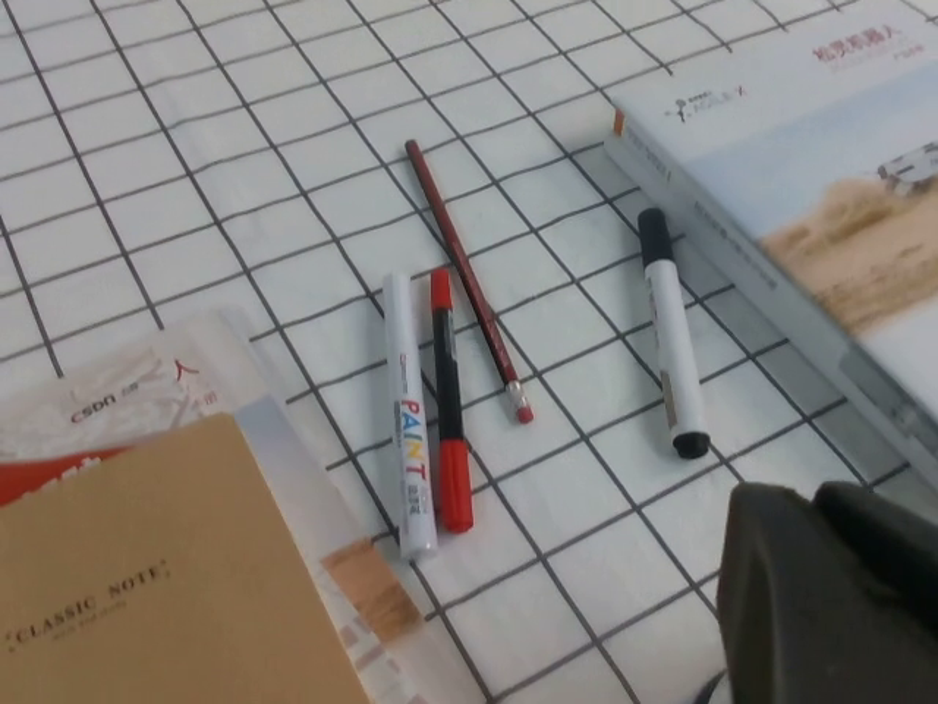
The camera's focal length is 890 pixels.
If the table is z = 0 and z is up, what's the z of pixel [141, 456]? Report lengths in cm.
3.6 cm
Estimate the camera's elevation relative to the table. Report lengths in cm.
33.9 cm
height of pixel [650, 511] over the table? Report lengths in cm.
0.0 cm
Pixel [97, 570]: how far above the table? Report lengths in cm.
3.4 cm
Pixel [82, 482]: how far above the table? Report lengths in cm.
3.4 cm
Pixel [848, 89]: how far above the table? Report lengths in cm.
3.4 cm
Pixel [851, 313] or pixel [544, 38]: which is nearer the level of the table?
pixel [544, 38]
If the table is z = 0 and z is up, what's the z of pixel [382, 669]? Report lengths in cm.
2.2 cm
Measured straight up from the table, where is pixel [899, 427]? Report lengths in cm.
1.5 cm
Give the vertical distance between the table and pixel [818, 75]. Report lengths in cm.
3.4 cm
